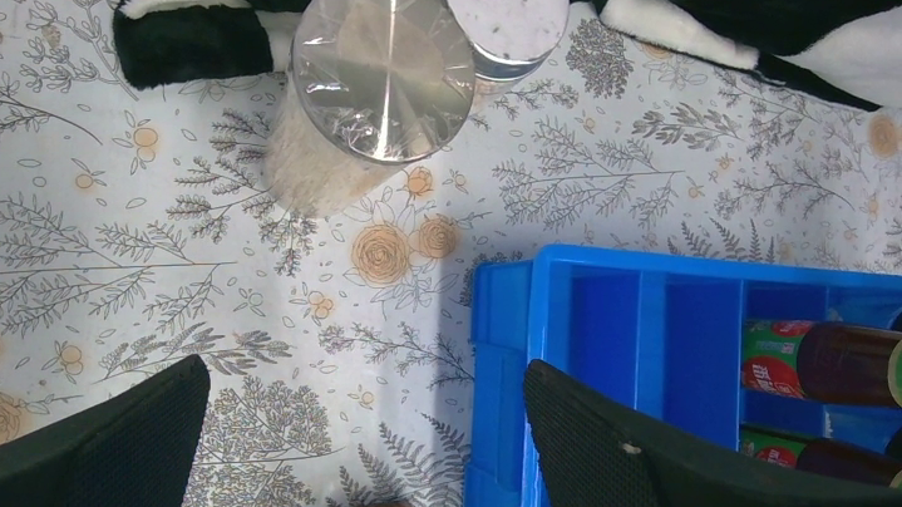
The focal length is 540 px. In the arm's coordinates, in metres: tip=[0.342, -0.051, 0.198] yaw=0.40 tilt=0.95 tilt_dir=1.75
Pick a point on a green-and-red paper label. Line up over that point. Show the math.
Green-and-red paper label: at (775, 374)
Spot straight below the gripper: (279, 342)
Gap right in the picture: about 0.311 m
Gap up in the picture: about -0.021 m
Picture right, in the arm's axes = (cos(yaw), sin(yaw)) = (cos(0.40), sin(0.40)) = (0.921, 0.389)
Picture up, in the arm's axes = (-sin(yaw), cos(yaw)) = (-0.389, 0.921)
Move = gap right * picture right + gap up * picture up = 0.311 * (0.921, 0.389) + (-0.021) * (-0.389, 0.921) = (0.295, 0.102) m
Goal = tip + move = (0.342, -0.051) + (0.295, 0.102) = (0.637, 0.051) m
Distance to move = sqrt(0.295^2 + 0.102^2) = 0.312 m
Lined up to begin with (within 0.02 m)? 0.312 >= 0.02, so no
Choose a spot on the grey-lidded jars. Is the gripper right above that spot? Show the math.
Grey-lidded jars: at (382, 73)
Spot straight below the gripper: (279, 342)
Gap right in the picture: about 0.015 m
Gap up in the picture: about 0.100 m
Picture right, in the arm's axes = (cos(yaw), sin(yaw)) = (cos(0.40), sin(0.40)) = (0.921, 0.389)
Picture up, in the arm's axes = (-sin(yaw), cos(yaw)) = (-0.389, 0.921)
Move = gap right * picture right + gap up * picture up = 0.015 * (0.921, 0.389) + 0.100 * (-0.389, 0.921) = (-0.025, 0.098) m
Goal = tip + move = (0.342, -0.051) + (-0.025, 0.098) = (0.317, 0.047) m
Distance to move = sqrt((-0.025)^2 + 0.098^2) = 0.101 m
Lined up (within 0.02 m)? 0.101 >= 0.02, so no
